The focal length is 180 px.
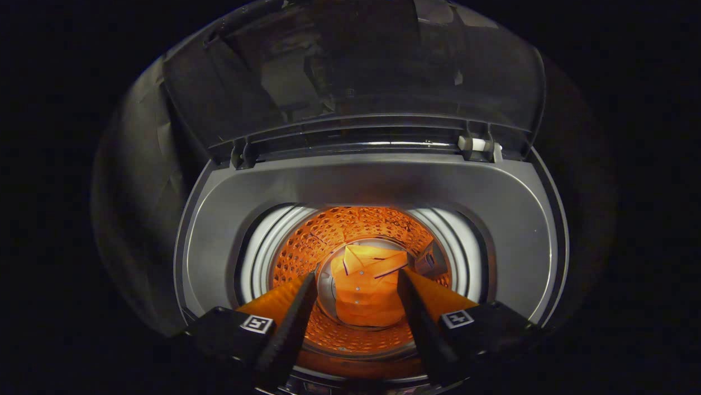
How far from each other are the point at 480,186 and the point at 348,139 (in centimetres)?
11.3

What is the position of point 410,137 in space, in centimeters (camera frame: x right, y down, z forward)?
(4.6, -5.4, 13.0)

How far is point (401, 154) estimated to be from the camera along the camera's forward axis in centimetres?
12.5

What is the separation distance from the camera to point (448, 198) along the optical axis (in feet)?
0.454

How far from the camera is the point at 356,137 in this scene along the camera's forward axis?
139 mm

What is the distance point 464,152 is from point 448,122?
1.09 inches

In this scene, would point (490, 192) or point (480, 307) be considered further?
point (490, 192)

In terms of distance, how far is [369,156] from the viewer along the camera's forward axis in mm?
130

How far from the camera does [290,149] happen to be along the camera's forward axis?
0.514 ft

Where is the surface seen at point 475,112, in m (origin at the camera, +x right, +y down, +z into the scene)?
(0.089, -0.072, 0.096)

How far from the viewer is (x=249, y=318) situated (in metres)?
0.061

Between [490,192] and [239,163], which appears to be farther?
[239,163]

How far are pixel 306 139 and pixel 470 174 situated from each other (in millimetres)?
135

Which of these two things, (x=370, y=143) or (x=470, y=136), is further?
(x=370, y=143)

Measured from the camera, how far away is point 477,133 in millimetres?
108

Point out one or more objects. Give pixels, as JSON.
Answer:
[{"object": "raised lid", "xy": [355, 69]}, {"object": "open washer", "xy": [349, 186]}]

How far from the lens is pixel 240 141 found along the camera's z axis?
0.485 ft

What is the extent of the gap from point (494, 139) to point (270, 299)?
21.5 cm
